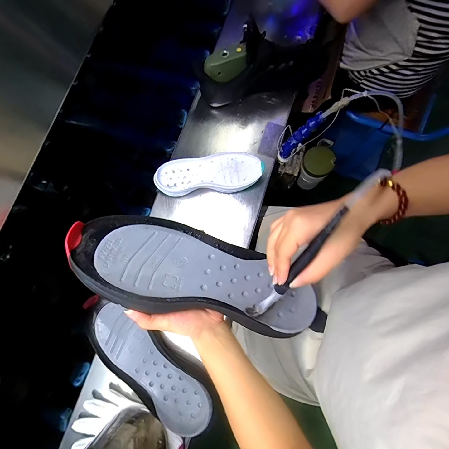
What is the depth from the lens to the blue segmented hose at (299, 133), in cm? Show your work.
Edge pixels: (323, 112), (278, 158)
True span parallel to the image plane ~ 12.9 cm
Apparent span = sqrt((323 - 278)**2 + (158 - 112)**2) = 64 px
Focal length ~ 240 px
Depth = focal length * true span / apparent span = 240 * 12.9 / 64 = 48.4 cm
